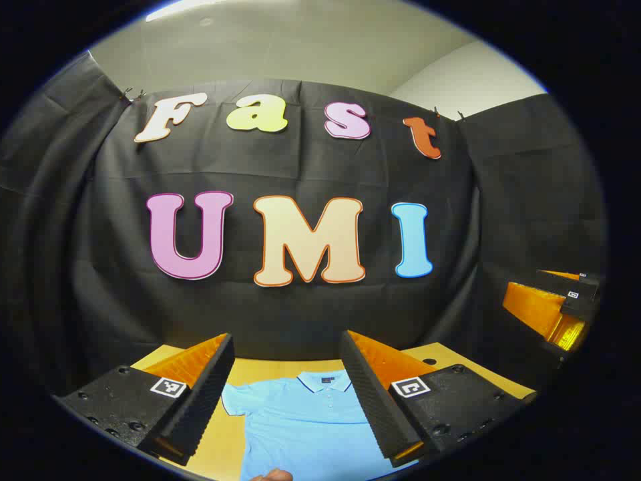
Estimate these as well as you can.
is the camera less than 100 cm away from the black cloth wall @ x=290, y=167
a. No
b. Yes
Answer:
b. Yes
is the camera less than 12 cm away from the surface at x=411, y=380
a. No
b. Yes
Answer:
b. Yes
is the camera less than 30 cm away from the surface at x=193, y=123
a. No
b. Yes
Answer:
a. No
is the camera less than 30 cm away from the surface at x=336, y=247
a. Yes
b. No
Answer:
b. No
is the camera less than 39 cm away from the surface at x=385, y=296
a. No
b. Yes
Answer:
a. No
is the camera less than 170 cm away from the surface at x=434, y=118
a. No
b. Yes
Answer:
b. Yes
